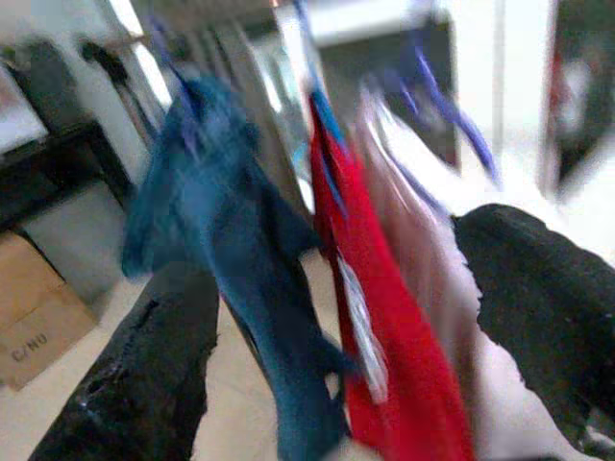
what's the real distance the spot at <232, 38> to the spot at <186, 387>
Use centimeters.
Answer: ~111.4cm
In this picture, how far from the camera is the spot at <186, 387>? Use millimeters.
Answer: Around 72mm.
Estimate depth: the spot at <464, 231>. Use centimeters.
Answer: Depth: 9.9cm.
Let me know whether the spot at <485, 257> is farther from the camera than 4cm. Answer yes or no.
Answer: yes
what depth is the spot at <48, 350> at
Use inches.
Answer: Its depth is about 42.6in.
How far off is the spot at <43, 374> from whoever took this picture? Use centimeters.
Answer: Roughly 100.2cm.
